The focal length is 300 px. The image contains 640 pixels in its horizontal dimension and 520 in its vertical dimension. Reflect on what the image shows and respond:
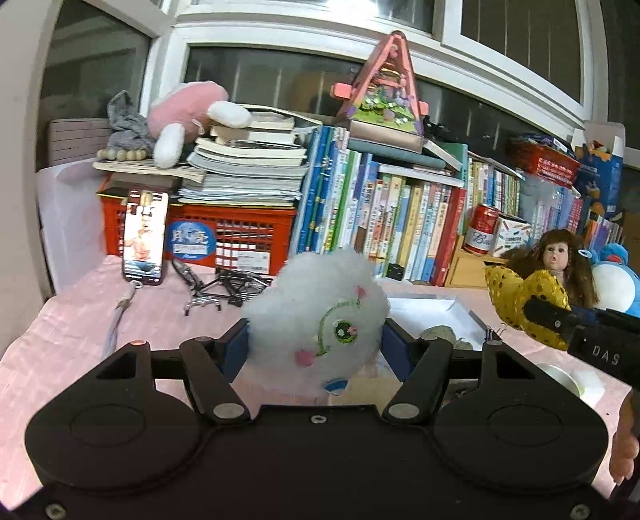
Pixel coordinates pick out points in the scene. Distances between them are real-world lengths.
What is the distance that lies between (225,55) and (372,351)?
82.4 centimetres

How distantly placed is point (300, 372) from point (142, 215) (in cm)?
43.3

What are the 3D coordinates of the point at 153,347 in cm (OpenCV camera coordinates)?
(-20.7, 12.0, 32.1)

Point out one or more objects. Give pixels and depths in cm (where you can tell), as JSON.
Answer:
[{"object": "bow", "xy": [524, 300], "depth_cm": 20.2}, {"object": "pink table cloth", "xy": [72, 344], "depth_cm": 27.2}, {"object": "blue plush", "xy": [616, 280]}, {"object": "phone", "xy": [144, 236], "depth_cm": 44.5}, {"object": "fluffy white plush toy", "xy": [320, 316], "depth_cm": 13.9}, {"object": "white open box", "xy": [432, 312], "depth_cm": 51.8}]

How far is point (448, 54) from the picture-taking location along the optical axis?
606 millimetres

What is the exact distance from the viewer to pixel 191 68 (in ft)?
2.098

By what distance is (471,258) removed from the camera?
636 mm

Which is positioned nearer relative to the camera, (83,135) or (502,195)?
(83,135)

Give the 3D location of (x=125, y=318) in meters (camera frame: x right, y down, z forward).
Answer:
(-0.278, 0.096, 0.358)

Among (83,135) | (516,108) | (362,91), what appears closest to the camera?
(83,135)

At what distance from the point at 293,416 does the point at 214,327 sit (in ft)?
1.215

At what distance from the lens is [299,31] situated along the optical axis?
1.946 feet

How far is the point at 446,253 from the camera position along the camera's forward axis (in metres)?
0.634

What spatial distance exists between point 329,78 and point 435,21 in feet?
1.191

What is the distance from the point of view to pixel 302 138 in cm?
53.0

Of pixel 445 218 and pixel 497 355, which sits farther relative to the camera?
pixel 445 218

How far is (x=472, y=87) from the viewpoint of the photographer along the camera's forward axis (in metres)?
0.668

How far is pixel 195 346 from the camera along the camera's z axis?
0.093 metres
